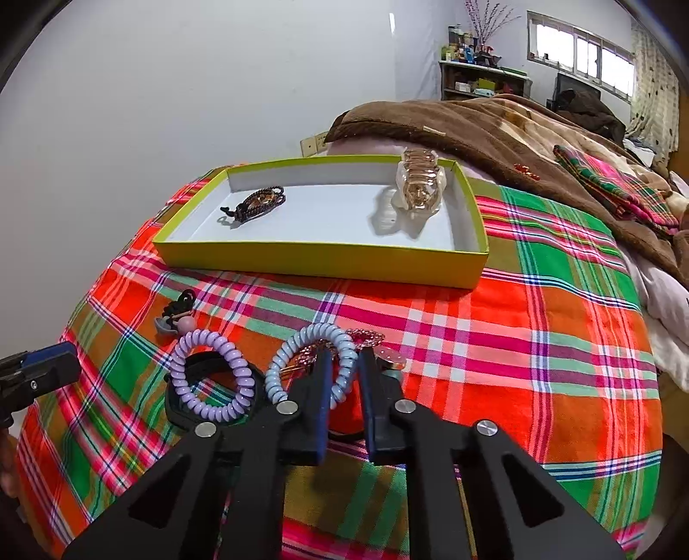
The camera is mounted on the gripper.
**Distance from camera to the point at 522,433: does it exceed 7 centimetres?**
yes

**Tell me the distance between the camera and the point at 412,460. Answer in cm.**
5.8

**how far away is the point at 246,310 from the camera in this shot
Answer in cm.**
17.5

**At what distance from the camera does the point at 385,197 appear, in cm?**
24.9

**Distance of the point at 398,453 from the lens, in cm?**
6.5

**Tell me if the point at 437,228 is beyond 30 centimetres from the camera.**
no

